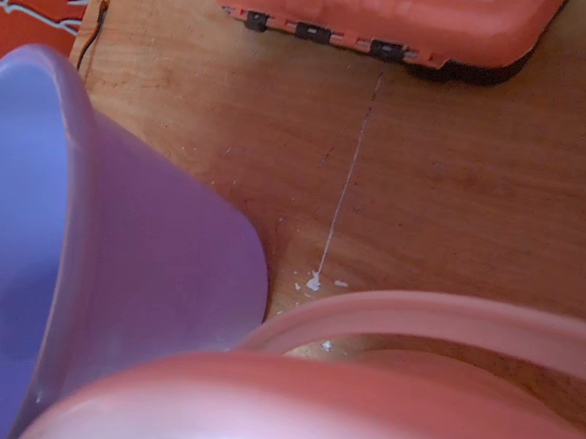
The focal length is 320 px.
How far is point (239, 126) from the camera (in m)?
0.316
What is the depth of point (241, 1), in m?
0.285
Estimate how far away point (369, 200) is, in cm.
23.4
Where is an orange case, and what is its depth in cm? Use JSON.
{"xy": [427, 19], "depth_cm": 18.1}
